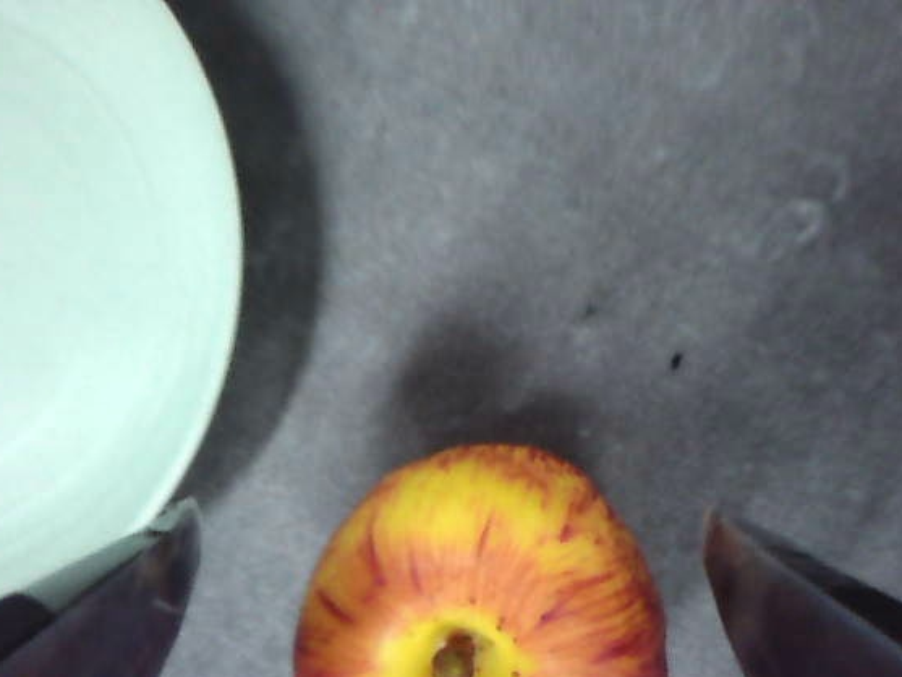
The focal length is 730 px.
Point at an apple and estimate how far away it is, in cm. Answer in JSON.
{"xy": [485, 590], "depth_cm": 12.0}
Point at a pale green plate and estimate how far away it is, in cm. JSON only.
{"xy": [85, 255], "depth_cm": 18.7}
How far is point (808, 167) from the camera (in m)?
0.179
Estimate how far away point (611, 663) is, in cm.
11.8
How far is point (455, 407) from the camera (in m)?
0.185
